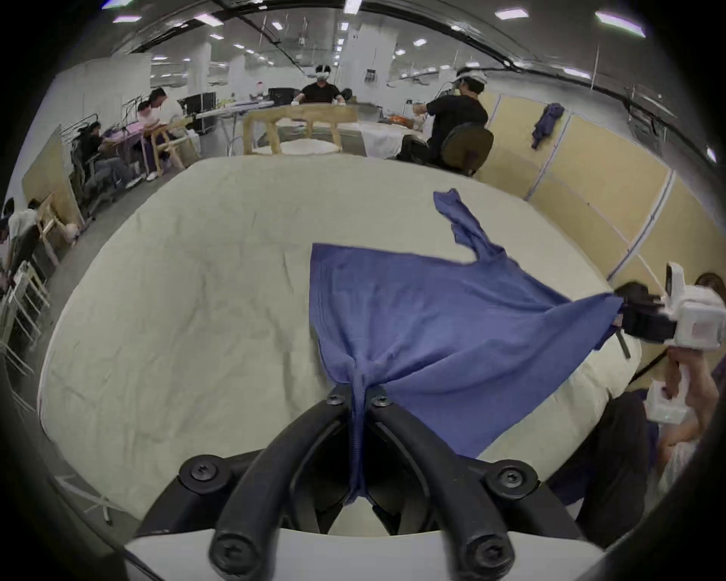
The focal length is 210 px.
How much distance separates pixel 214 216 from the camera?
394 millimetres

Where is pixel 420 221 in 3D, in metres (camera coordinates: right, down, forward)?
(0.140, -0.173, 0.500)

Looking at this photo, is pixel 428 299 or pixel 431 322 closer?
pixel 431 322

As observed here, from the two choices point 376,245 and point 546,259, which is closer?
point 376,245

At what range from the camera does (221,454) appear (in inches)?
5.86

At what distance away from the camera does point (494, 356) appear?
0.797 ft

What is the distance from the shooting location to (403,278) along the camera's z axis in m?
0.35

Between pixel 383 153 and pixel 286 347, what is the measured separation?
77.29 inches

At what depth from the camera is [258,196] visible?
47.3cm

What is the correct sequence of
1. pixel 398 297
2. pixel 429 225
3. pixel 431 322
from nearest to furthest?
pixel 431 322 → pixel 398 297 → pixel 429 225

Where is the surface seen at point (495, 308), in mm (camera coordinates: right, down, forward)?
(231, 30, 332)

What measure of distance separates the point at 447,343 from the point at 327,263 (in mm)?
218

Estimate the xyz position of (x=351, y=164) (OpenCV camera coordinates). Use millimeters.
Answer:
(-46, -490, 737)

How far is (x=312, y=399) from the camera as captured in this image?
0.693ft

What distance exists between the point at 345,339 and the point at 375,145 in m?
1.92

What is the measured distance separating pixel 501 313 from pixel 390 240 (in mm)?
252

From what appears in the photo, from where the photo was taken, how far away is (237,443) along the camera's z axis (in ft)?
0.53

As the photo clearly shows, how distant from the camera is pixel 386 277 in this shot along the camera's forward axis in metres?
0.34

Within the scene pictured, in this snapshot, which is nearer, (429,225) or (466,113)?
(429,225)

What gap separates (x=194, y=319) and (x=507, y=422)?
0.44m

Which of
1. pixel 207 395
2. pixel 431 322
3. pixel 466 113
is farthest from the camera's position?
pixel 466 113

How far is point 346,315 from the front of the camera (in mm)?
279

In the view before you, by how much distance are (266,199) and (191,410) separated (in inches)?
18.46
